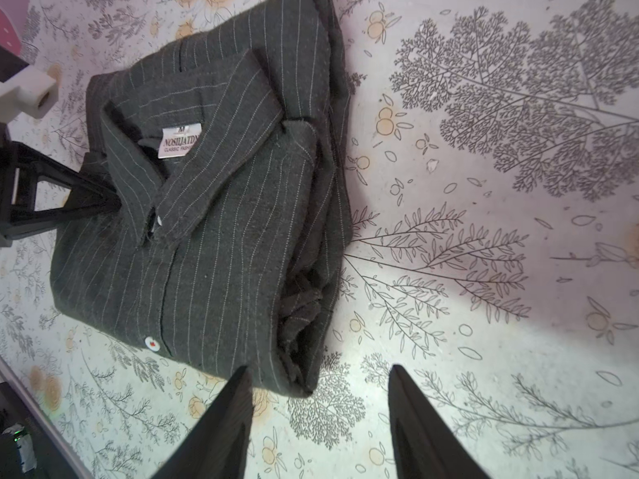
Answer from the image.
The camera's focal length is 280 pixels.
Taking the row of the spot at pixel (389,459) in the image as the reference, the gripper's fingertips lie above it.
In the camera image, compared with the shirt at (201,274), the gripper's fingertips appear lower.
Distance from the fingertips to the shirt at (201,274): 116mm.
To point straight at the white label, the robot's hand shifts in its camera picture up.
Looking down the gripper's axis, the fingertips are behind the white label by 145mm.
